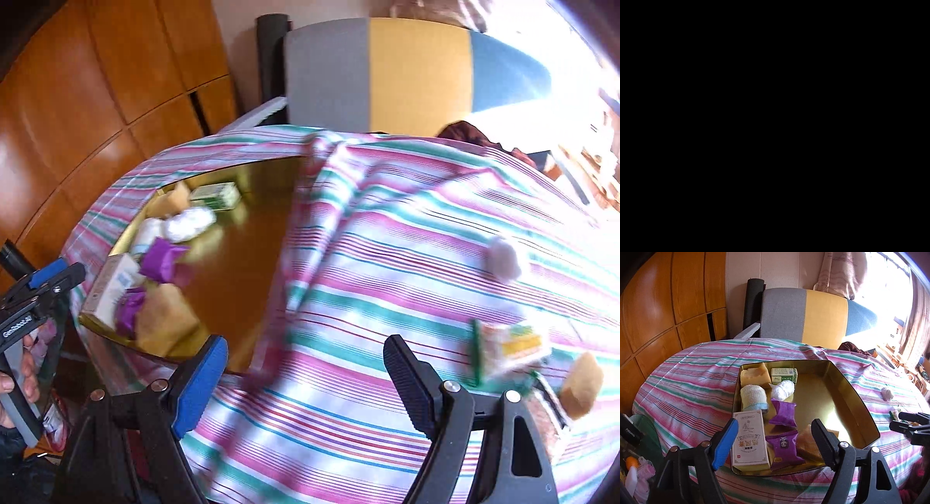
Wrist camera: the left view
The spot at (x=337, y=299) is more remote from the camera than the spot at (x=346, y=375) by 40 millimetres.
Looking at the spot at (x=452, y=388) and the spot at (x=162, y=270), the one further back is the spot at (x=162, y=270).
The tray near (x=240, y=271) appears at a camera distance of 263 millimetres.
The camera sees the spot at (x=333, y=85) at a depth of 720 millimetres.
The scene depth at the pale ball near (x=503, y=257) is 187 millimetres.
